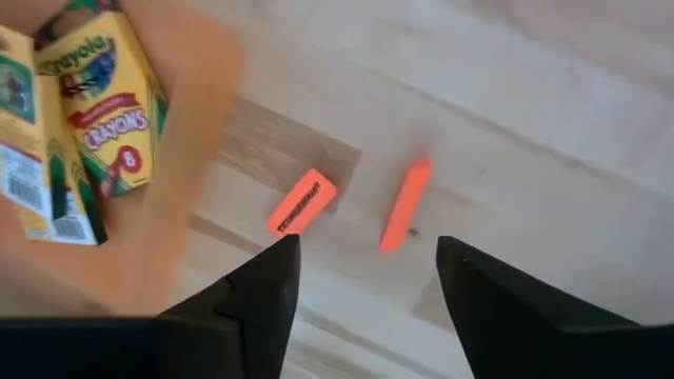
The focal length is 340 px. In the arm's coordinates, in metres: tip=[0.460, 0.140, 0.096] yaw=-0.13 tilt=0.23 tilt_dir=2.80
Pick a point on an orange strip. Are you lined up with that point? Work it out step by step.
Orange strip: pixel (417, 177)
Where the gripper would land: (393, 170)
Offset right in the picture ≈ 0.014 m
Offset up in the picture ≈ -0.001 m
Picture right, in the arm's axes = (cos(yaw), sin(yaw)) = (cos(-0.13), sin(-0.13)) = (0.992, -0.130)
Picture up, in the arm's axes = (-sin(yaw), cos(yaw)) = (0.130, 0.992)
Move = offset right · picture right + offset up · picture up = 0.014 · (0.992, -0.130) + (-0.001) · (0.130, 0.992) = (0.014, -0.003) m
Target = tip + move = (0.460, 0.140) + (0.014, -0.003) = (0.474, 0.137) m
Distance to move = √(0.014² + (-0.003)²) = 0.014 m
Lined up (within 0.02 m)? 0.014 < 0.02, so yes
